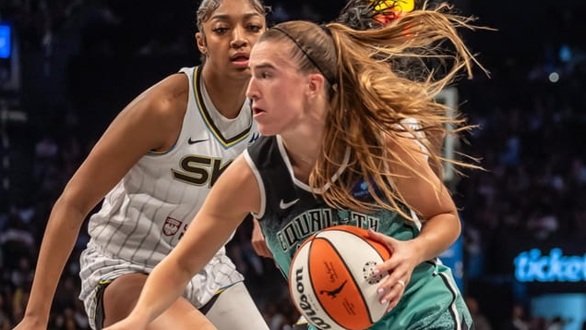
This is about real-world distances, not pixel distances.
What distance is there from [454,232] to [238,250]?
38.4 ft

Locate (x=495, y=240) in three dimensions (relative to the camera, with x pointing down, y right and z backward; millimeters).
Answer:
(1089, 2908, -14983)

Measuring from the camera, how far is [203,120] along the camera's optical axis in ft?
13.4

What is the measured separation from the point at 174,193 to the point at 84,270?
51 cm

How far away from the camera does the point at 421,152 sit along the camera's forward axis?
3.28 meters

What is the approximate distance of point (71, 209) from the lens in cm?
382

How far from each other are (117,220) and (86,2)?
16.7 meters

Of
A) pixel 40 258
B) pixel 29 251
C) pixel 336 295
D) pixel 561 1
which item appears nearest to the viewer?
pixel 336 295

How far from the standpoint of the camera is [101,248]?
13.9 feet

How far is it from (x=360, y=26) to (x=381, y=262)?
41.4 inches

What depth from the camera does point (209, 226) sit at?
10.5 feet

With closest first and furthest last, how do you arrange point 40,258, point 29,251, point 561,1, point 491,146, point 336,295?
point 336,295 → point 40,258 → point 29,251 → point 491,146 → point 561,1

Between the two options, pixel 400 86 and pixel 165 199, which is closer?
pixel 400 86

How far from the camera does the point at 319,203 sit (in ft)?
10.6

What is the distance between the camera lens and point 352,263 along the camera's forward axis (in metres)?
2.97

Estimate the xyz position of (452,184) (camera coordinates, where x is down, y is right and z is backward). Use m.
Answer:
(0.14, 1.15, -7.49)

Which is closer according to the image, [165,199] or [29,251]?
[165,199]

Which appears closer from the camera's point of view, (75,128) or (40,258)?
(40,258)

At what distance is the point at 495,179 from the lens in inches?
671

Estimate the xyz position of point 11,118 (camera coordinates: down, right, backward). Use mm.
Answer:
(-805, -4914, -18342)

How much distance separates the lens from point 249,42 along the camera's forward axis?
3.99 m

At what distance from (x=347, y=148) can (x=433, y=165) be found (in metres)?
0.42

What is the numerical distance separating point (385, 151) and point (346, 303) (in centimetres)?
51
